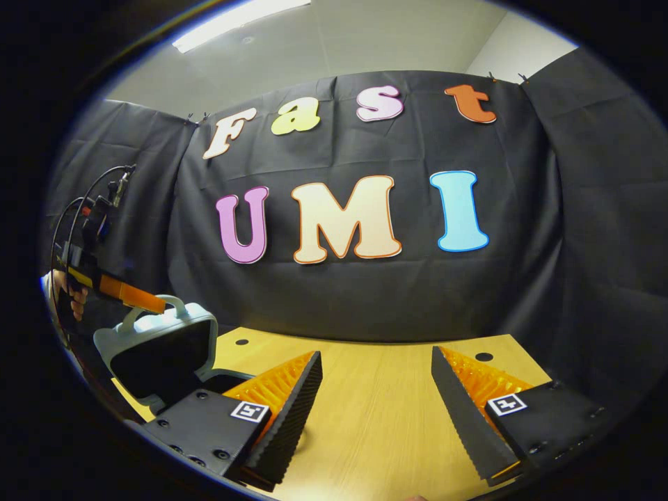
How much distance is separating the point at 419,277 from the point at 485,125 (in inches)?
28.73

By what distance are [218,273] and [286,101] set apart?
0.96 m

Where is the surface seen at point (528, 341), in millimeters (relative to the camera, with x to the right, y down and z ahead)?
(711, 395, 520)

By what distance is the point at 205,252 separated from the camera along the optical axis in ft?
2.96

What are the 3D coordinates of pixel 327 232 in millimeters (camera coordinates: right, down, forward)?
(-23, -67, 736)

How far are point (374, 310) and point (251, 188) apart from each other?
70.5cm

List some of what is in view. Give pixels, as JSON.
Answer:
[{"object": "lid", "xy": [161, 348]}, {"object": "wooden table", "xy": [380, 424]}]

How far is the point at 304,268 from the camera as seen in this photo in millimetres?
761

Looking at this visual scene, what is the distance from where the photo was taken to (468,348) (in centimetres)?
54.0

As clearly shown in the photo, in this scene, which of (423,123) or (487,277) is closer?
(487,277)

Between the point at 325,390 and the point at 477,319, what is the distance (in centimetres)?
54.7

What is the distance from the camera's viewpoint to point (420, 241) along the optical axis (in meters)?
0.65

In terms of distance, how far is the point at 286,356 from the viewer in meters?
0.65

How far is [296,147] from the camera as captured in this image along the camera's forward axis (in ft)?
2.60

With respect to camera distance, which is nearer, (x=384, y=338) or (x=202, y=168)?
(x=384, y=338)

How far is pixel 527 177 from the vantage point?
52.3 cm

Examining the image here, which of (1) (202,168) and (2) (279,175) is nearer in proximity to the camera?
(2) (279,175)

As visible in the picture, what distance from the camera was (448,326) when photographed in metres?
0.62
